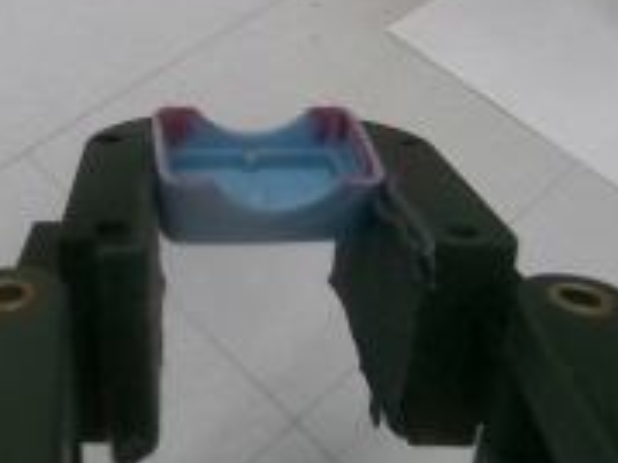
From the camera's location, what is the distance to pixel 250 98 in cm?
19.5

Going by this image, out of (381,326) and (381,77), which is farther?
(381,77)

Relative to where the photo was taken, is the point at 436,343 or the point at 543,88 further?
the point at 543,88

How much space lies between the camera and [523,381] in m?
0.078

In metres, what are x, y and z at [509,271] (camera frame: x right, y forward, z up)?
(0.022, 0.087, -0.005)

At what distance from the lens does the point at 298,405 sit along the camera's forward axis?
0.148 meters

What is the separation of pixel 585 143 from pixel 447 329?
126mm

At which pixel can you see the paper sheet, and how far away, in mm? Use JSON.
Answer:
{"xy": [578, 50], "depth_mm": 218}

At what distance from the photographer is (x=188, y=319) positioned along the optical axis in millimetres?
156

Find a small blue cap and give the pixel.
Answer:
(264, 177)

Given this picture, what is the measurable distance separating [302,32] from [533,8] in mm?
68

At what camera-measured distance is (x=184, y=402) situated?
5.70 inches

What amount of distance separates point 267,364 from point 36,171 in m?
0.074

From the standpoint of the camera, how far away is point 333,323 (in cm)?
15.9

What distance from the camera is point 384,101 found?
19.9 centimetres

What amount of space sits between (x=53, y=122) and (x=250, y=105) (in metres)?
0.050

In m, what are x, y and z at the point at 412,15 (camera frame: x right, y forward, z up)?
(0.028, 0.220, 0.061)

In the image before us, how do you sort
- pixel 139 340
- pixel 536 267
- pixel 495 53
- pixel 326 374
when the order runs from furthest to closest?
1. pixel 495 53
2. pixel 536 267
3. pixel 326 374
4. pixel 139 340

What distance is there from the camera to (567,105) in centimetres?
20.5
